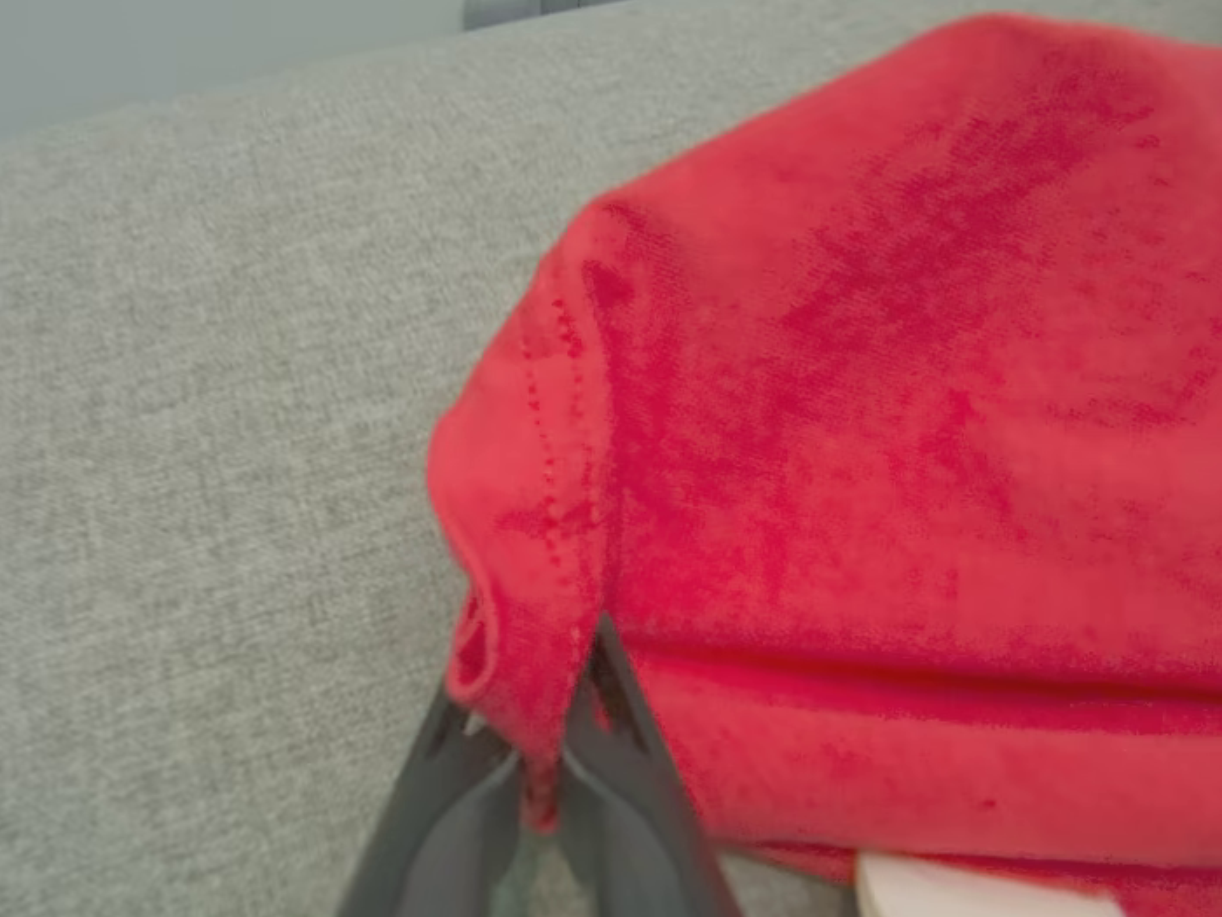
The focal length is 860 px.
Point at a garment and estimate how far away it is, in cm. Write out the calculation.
Position in the image: (1043, 411)
Edges: (1005, 871), (1160, 40)
Apparent size = √((1160 - 1005)² + (871 - 40)²) = 845 px
True size ≈ 9.6 cm
Distance from the camera = focal length · true size / apparent size = 860 · 9.6 / 845 = 9.8 cm
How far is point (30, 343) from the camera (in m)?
0.149
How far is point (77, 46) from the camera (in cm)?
43.6
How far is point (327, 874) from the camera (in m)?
0.099
